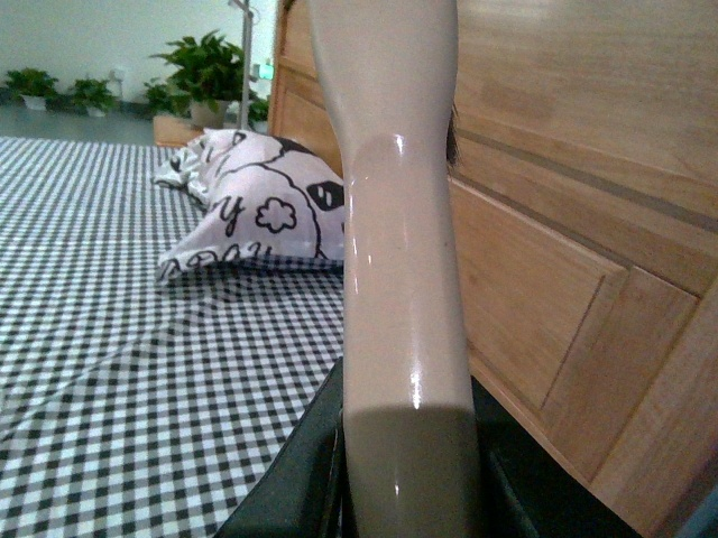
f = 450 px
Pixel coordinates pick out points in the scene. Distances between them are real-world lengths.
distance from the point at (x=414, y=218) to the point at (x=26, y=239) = 899 millimeters
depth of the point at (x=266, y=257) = 750 millimeters
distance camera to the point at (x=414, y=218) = 88 millimeters
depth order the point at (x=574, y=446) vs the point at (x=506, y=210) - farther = the point at (x=506, y=210)
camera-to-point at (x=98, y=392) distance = 488 millimeters
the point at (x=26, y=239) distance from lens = 767 millimeters
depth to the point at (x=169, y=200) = 1028 millimeters
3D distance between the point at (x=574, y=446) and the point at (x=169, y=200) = 939 millimeters
